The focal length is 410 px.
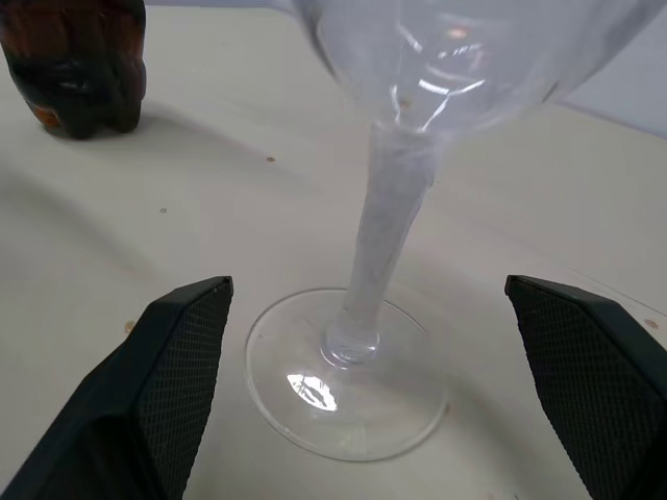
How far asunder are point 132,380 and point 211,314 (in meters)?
0.028

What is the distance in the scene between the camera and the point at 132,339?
66 mm

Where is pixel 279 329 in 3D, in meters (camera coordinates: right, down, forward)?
(-0.018, 0.029, 0.150)

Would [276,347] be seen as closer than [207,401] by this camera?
No

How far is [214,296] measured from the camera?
0.089 metres

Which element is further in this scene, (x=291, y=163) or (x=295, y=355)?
(x=291, y=163)

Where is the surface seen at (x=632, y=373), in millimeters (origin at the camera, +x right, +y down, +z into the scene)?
(46, 19, 61)

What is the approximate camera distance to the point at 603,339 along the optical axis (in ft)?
0.222

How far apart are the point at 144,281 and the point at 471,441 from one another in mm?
129

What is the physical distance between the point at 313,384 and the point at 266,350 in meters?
0.021

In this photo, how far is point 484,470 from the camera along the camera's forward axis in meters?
0.118

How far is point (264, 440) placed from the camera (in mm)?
116

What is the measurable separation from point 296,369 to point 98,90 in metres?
0.195

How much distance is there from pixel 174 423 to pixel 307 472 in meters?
0.059

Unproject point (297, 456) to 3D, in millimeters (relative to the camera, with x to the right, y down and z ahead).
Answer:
(-9, 58, 114)

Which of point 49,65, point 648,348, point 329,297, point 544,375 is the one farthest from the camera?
point 49,65

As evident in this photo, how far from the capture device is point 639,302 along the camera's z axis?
0.201m

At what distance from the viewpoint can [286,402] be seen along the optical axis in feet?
0.420

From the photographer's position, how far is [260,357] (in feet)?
0.457

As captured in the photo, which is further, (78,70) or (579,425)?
(78,70)

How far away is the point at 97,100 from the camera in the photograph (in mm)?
228

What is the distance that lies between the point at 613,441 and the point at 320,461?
0.075 meters

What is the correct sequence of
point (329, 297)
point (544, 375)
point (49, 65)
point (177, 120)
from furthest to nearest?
point (177, 120) > point (49, 65) > point (329, 297) > point (544, 375)
